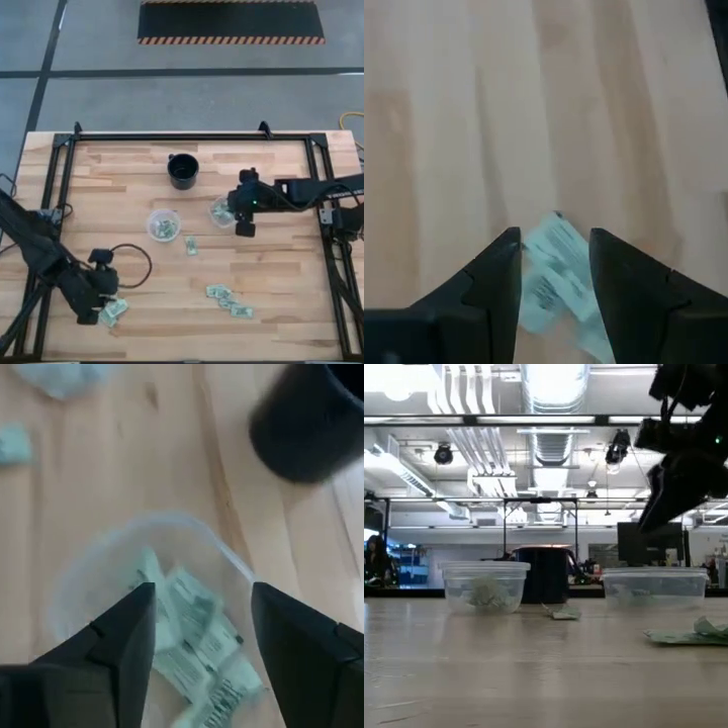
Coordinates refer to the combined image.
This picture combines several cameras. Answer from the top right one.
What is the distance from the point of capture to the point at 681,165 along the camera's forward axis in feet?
0.779

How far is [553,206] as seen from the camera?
216 millimetres

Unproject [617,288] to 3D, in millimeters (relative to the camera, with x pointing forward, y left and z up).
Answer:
(82, -18, -26)

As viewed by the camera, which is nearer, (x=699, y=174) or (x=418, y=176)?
(x=418, y=176)

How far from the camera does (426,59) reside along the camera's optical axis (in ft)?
0.721

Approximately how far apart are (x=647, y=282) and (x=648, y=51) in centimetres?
22.4

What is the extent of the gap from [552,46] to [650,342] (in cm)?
21.7

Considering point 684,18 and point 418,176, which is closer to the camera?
point 418,176

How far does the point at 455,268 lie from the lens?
0.198m

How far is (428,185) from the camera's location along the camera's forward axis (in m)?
0.204

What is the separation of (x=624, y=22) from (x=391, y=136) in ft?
0.623

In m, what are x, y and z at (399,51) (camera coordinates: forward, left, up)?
(0.218, 0.100, 0.089)

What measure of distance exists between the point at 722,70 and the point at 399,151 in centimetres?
24.5

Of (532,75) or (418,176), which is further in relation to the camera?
(532,75)

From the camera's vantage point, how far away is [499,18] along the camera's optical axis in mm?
235

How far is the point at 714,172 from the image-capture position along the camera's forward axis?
0.790ft

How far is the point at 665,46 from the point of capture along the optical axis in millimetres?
255
